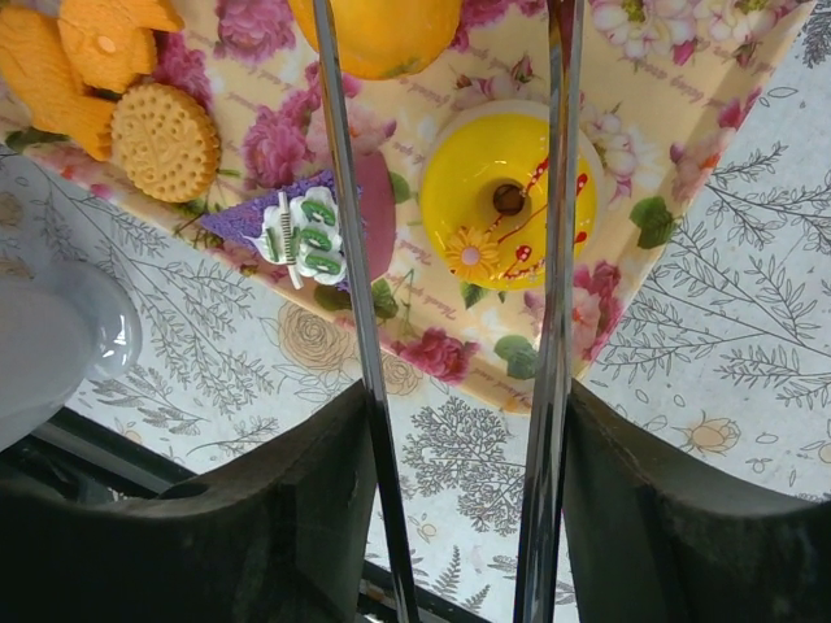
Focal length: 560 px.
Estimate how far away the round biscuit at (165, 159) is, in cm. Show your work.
Actual size ≈ 4.7 cm
Opposite edges: (165, 86), (165, 201)
Size in the image = 201 − 86 = 115 px
Depth = focal length × actual size ÷ size in the image = 560 × 4.7 ÷ 115 = 22.9 cm
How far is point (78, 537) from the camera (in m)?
0.040
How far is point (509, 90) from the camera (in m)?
0.208
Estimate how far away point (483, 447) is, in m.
0.265
